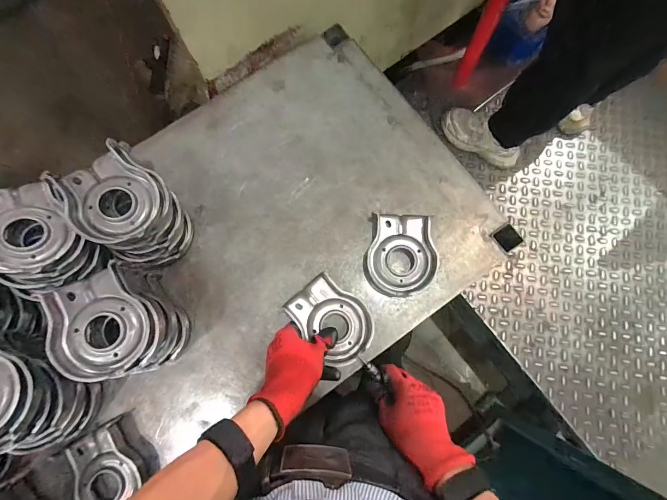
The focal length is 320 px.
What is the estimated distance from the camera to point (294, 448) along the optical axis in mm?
331

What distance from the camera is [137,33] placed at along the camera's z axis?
1.290 meters

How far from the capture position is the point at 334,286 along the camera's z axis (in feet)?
1.539

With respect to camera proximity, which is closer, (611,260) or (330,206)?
(330,206)

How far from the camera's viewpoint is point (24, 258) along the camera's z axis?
0.385 m

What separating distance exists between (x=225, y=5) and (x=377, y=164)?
1.119ft

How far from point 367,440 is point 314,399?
0.318 ft

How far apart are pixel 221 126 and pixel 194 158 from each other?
69 mm

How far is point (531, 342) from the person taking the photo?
2.936 ft

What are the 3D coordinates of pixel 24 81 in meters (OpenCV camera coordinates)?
(-1.182, -0.646, 1.218)

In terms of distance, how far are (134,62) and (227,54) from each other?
1.110m

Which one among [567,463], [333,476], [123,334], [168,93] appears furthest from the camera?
[168,93]

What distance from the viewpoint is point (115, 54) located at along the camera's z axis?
128.7 cm

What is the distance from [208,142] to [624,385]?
1.193m

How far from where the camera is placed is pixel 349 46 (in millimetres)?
564

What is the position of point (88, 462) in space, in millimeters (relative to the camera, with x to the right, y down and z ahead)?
(-337, 293, 439)

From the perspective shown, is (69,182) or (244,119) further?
(244,119)

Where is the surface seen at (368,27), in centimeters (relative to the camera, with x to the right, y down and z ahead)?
(8.1, -51.9, 74.3)

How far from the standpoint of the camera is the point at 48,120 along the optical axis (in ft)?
4.309

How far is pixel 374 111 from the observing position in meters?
0.544

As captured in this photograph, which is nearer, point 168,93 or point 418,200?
point 418,200

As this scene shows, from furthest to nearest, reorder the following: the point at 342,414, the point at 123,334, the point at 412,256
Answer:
1. the point at 412,256
2. the point at 342,414
3. the point at 123,334

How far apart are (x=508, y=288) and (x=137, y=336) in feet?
3.015
